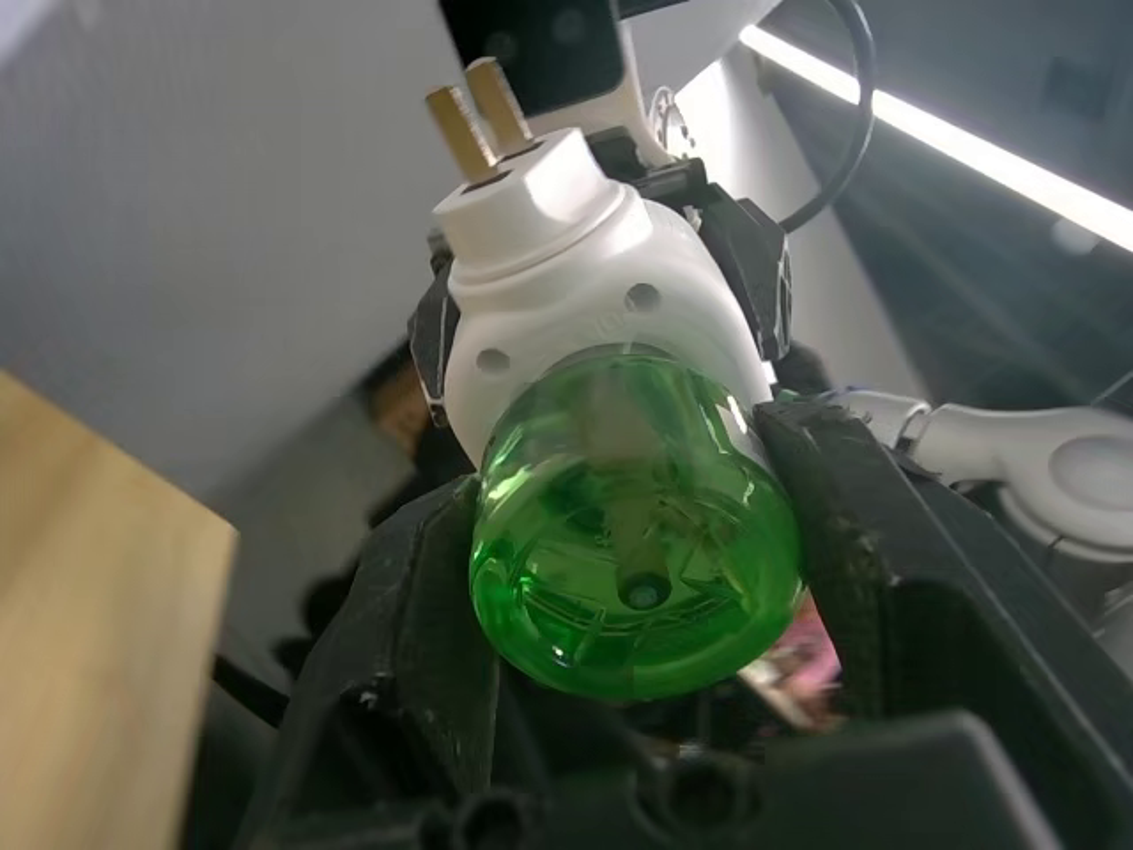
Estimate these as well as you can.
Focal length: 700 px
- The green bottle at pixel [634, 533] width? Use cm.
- 3.9 cm.
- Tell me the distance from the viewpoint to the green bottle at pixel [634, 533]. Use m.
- 0.084 m.
